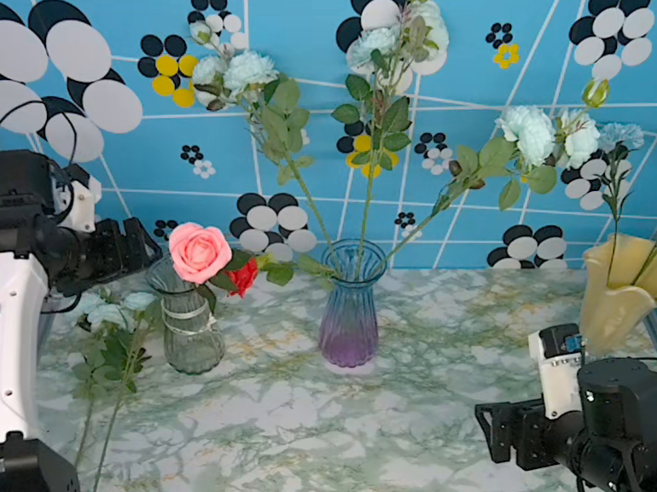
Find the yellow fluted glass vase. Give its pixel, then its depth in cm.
(623, 278), 100.1 cm
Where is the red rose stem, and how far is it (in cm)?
(283, 272), 88.4 cm
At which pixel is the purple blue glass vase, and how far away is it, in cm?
(351, 321), 107.7 cm
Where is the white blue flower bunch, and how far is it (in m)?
(530, 146), 0.752 m
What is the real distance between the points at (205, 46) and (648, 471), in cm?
78.1
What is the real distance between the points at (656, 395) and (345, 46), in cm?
65.2
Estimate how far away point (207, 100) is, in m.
0.914
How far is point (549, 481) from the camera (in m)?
0.962
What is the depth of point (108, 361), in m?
1.056
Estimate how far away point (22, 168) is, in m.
0.636
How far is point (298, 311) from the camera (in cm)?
119.2
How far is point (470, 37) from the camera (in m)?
0.911
